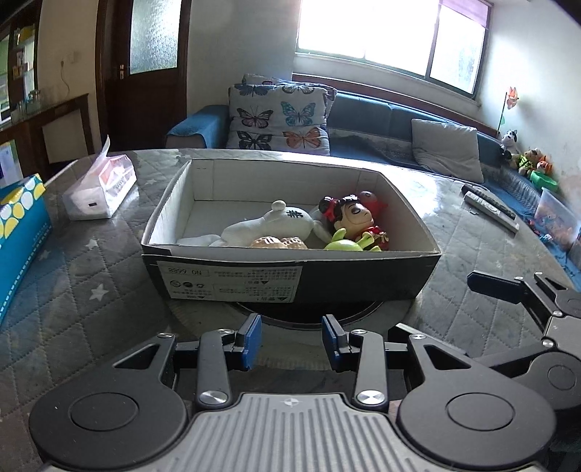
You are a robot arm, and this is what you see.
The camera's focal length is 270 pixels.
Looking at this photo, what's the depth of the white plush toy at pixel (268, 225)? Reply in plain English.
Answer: The depth at the white plush toy at pixel (268, 225) is 0.281 metres.
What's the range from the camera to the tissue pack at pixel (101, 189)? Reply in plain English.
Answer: Relative to the camera, the tissue pack at pixel (101, 189) sits at a depth of 0.302 metres.
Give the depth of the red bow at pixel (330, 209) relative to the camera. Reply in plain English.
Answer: The estimated depth of the red bow at pixel (330, 209) from the camera is 0.299 metres.
